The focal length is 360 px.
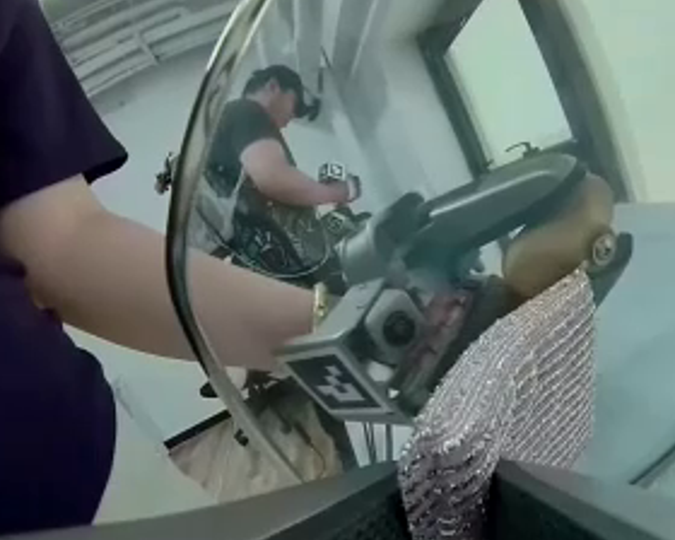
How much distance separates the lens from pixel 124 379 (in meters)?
2.782

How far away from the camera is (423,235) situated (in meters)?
0.189

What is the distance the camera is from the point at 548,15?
0.932 metres

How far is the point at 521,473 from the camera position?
75mm

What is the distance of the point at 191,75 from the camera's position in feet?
8.836

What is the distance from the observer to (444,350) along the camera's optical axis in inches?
7.23

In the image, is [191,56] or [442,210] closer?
[442,210]

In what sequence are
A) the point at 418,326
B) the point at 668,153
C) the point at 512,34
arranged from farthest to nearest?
the point at 512,34 → the point at 668,153 → the point at 418,326

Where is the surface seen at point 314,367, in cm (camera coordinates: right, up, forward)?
(-1.3, -5.0, 19.0)

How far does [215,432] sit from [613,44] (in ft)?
10.984

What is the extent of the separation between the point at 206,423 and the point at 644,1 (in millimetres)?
3510

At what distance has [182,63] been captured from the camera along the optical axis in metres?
2.677

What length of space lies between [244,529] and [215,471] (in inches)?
102.93

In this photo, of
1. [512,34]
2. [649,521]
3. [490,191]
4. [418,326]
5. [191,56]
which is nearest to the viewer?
[649,521]

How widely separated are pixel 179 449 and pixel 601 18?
3.686 m

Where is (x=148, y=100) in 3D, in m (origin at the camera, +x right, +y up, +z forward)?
(-1.500, 1.268, 2.705)

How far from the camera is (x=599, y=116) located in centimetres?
96.0

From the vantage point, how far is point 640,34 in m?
0.702

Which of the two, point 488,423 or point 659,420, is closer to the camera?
point 488,423

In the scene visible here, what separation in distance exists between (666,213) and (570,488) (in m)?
0.749

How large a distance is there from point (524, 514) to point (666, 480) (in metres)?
0.169

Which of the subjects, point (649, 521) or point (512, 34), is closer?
point (649, 521)

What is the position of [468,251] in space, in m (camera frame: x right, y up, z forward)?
(0.067, 0.010, 0.179)
